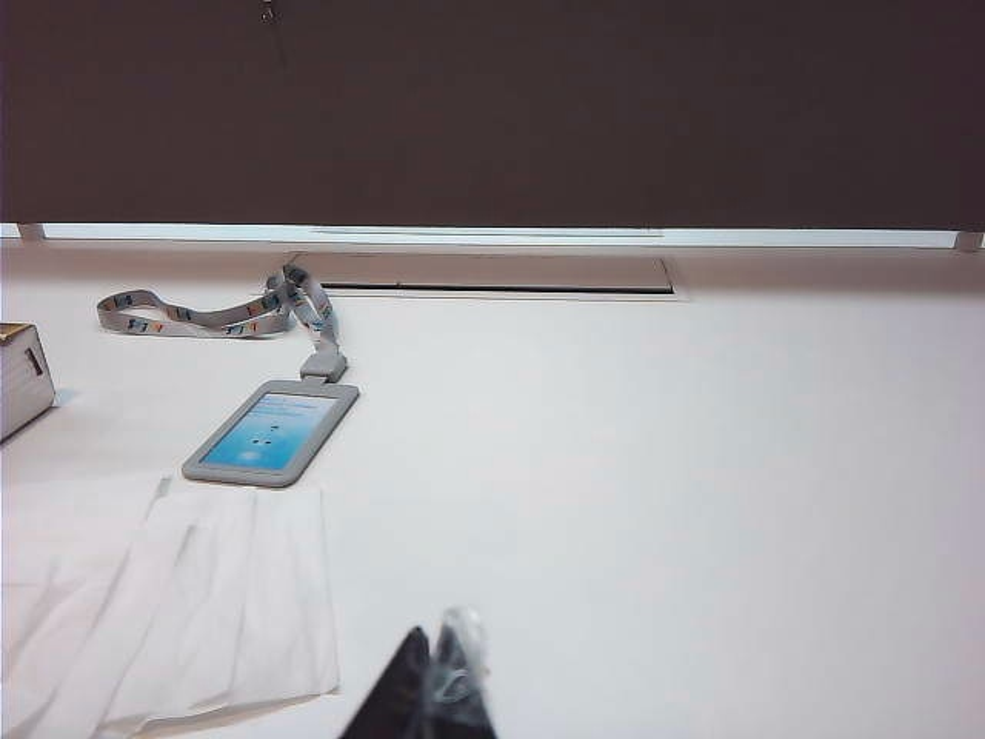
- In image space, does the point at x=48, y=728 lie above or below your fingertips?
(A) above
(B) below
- B
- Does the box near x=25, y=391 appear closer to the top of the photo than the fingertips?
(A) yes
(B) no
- A
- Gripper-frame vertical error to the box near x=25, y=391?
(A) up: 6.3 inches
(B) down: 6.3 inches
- B
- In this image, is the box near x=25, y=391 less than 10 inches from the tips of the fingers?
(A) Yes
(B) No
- B
